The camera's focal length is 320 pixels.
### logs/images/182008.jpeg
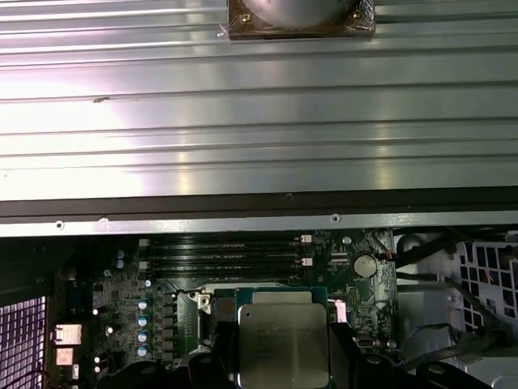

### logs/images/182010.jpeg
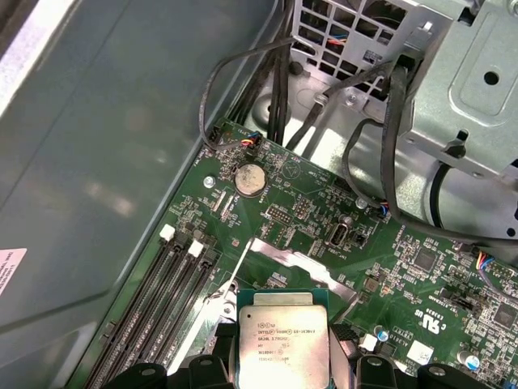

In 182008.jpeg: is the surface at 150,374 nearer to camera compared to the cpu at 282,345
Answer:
yes
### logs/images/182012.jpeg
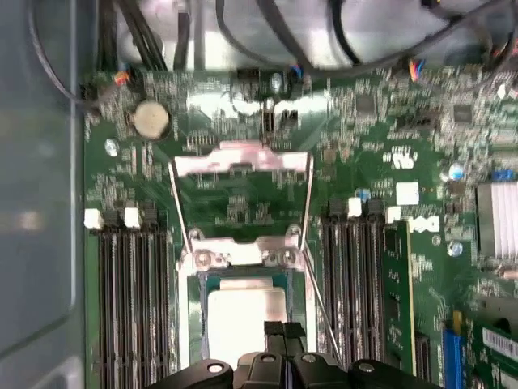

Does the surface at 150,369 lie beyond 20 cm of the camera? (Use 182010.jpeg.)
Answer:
no
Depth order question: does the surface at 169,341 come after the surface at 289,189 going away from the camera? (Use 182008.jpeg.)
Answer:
no
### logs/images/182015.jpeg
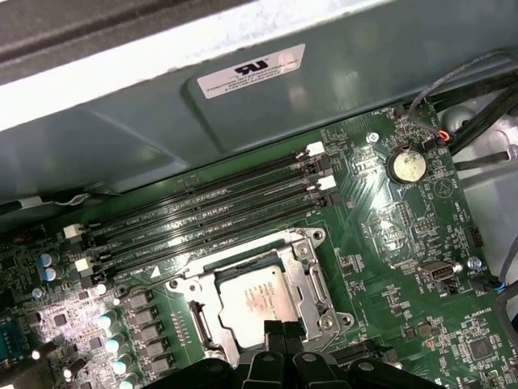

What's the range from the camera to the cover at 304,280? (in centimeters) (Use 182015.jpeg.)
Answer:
Its depth is about 19.1 cm.
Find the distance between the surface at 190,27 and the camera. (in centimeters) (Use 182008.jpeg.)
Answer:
35.8 cm, roughly.
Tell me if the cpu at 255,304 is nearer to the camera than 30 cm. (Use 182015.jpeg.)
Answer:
yes
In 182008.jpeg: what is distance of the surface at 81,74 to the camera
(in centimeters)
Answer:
I'd estimate 35.9 cm.
